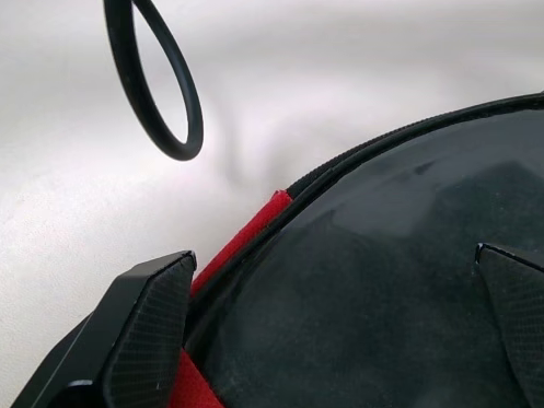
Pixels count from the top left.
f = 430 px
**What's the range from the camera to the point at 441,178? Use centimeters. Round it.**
12 cm

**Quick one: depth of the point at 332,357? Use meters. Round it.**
0.09 m

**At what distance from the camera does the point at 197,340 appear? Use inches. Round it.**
4 in

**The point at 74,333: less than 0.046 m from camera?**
no

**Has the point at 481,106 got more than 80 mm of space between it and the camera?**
yes

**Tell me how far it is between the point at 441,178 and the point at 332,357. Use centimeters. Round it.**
6 cm

